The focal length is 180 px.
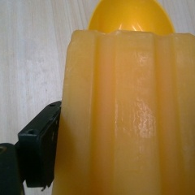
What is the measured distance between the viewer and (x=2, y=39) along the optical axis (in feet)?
0.716

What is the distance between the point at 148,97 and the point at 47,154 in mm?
48

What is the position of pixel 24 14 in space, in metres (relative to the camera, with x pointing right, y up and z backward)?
(-0.088, 0.101, -0.221)

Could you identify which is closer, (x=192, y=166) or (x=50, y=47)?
(x=192, y=166)

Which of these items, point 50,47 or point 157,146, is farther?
point 50,47

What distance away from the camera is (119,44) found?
0.082 m

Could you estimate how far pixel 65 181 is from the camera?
7.3 cm

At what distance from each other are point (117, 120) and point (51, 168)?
0.109ft

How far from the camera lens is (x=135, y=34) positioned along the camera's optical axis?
8.3cm

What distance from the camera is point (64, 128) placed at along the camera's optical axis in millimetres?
78

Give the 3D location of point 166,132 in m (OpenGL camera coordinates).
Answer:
(0.030, -0.015, -0.073)

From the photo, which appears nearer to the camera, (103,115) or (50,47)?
(103,115)

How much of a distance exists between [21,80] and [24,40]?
0.048m

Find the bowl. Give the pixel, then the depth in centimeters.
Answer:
[131,15], 15.4 centimeters

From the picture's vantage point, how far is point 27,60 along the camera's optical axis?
0.692ft

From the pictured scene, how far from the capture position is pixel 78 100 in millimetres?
78

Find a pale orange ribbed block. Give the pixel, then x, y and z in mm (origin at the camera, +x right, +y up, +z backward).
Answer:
(132, 118), at (15, -9, -74)

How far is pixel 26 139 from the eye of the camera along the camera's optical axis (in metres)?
0.065
